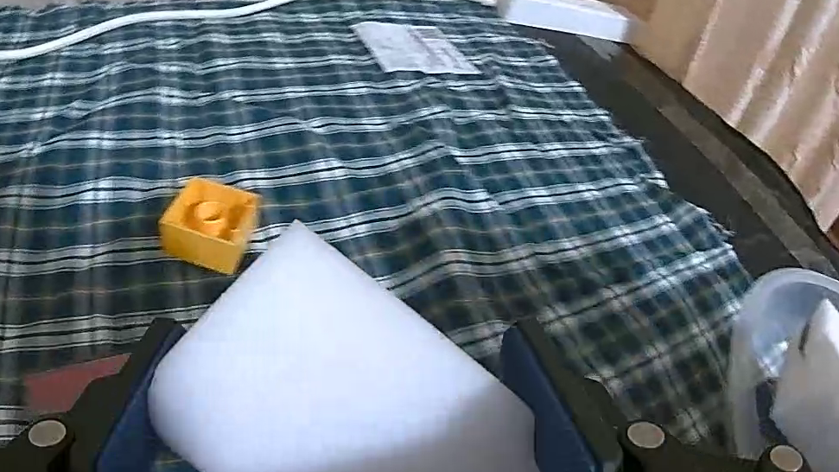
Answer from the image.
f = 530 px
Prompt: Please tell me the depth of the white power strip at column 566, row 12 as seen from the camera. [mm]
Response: Its depth is about 483 mm.

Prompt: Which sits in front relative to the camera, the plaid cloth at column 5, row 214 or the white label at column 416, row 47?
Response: The closer one is the plaid cloth.

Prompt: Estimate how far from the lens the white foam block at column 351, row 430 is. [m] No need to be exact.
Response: Roughly 0.09 m from the viewpoint.

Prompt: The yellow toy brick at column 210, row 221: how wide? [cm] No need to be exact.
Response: 4 cm, roughly.

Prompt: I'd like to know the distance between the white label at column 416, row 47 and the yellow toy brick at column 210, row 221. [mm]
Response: That's roughly 251 mm.

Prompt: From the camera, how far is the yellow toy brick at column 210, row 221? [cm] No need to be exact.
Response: Depth: 21 cm.

